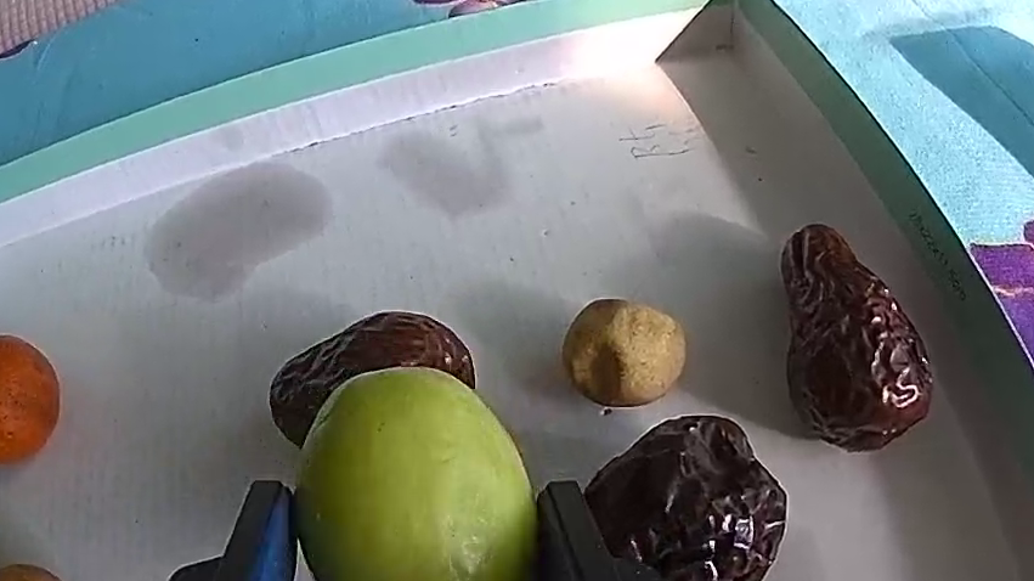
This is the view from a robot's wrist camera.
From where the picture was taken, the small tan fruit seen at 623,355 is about 14.9 cm away.
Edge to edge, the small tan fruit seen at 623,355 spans 2.7 cm.
